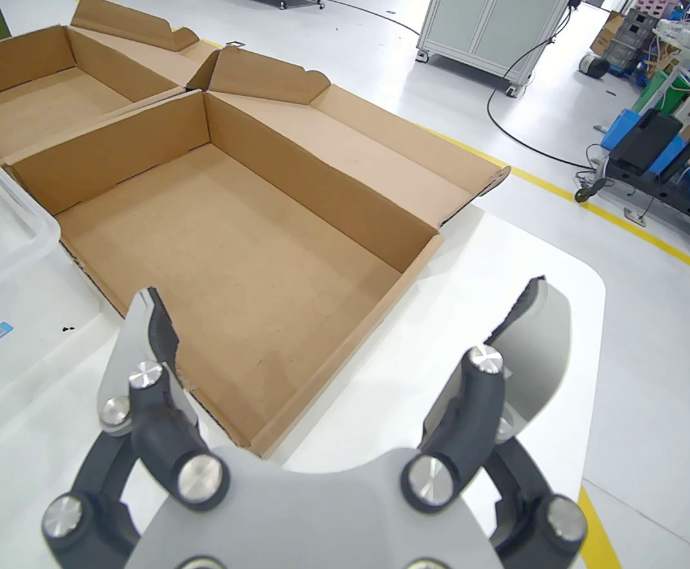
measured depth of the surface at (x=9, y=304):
16.2 cm
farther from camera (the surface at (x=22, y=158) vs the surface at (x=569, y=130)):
the surface at (x=569, y=130)
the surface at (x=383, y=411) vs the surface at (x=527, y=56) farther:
the surface at (x=527, y=56)
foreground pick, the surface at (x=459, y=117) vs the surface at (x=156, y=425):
the surface at (x=156, y=425)
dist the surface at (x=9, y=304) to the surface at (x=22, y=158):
17.0 cm
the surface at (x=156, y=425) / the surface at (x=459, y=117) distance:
238.2 cm
